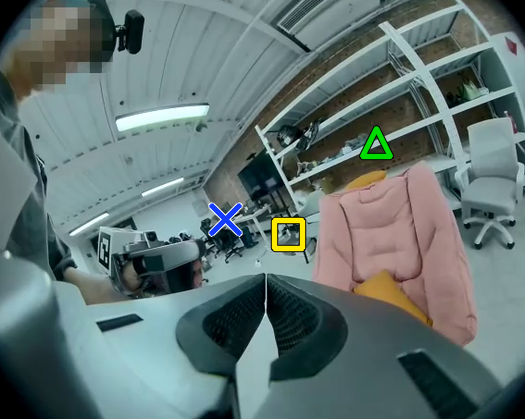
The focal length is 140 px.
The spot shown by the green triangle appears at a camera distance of 1.04 meters.
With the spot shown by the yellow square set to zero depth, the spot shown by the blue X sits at 1.78 meters.
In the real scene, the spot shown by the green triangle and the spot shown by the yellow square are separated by 1.96 meters, point to point.
